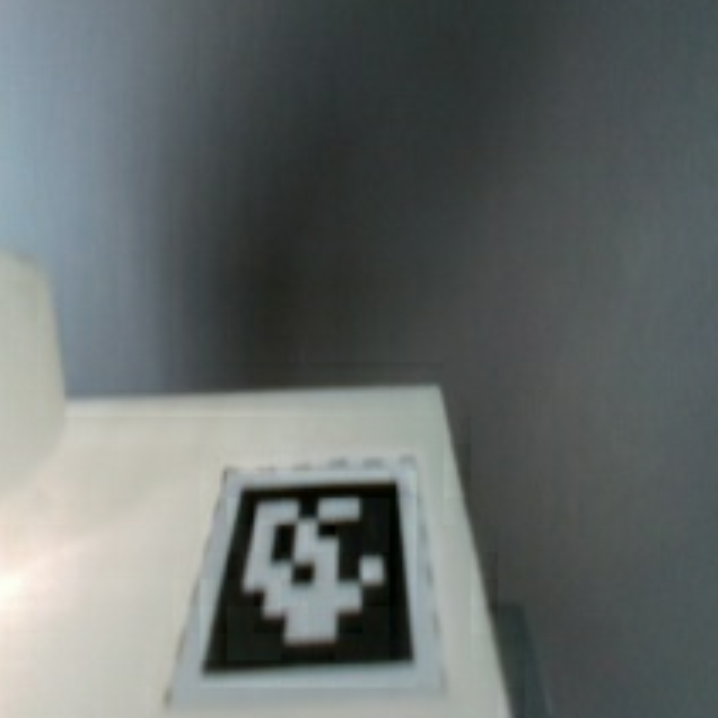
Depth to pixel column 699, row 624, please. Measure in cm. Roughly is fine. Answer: 15 cm
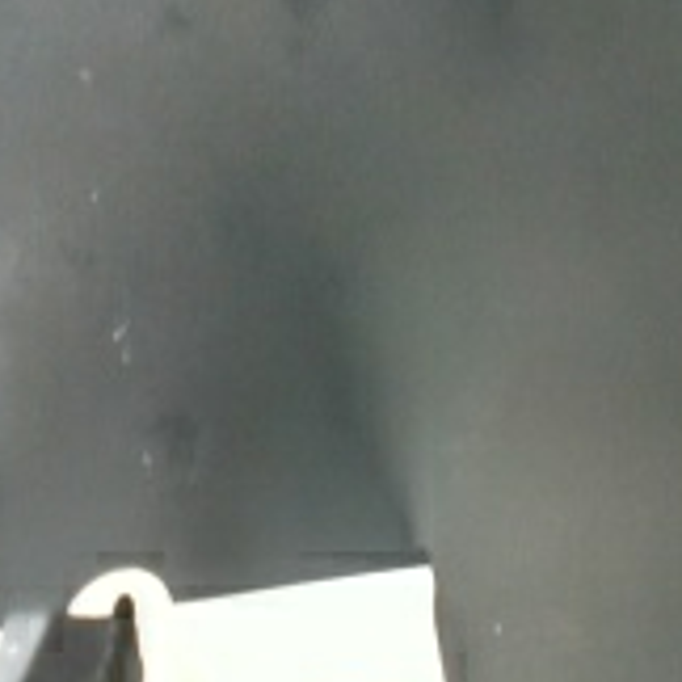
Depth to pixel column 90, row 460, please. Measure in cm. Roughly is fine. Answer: 14 cm
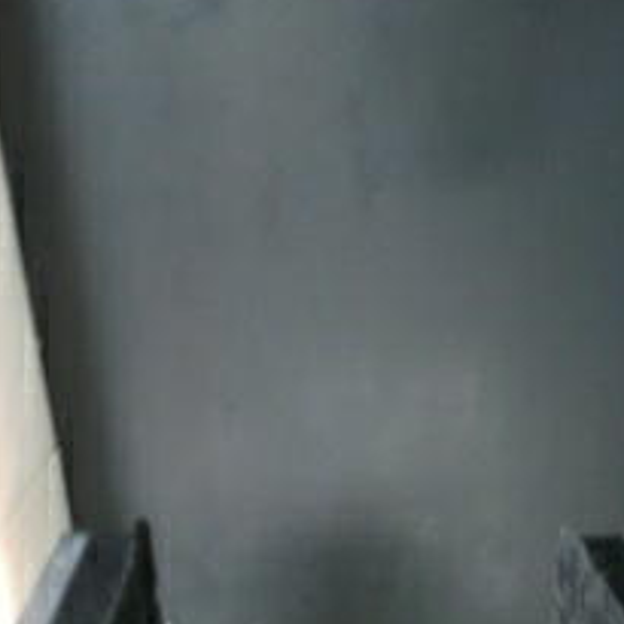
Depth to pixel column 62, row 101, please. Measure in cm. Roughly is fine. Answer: 12 cm
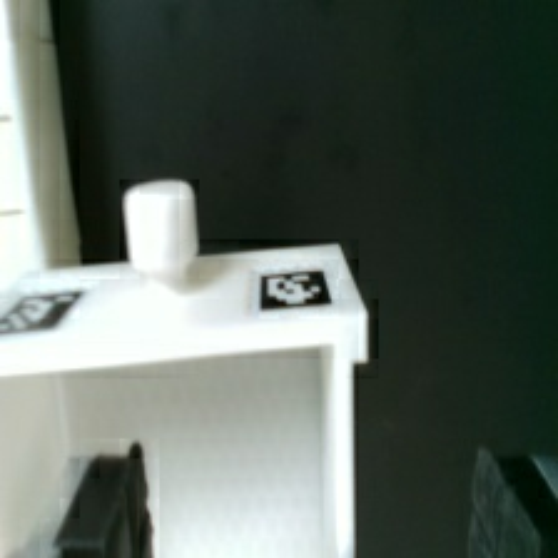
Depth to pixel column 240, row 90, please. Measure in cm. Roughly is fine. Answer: 18 cm
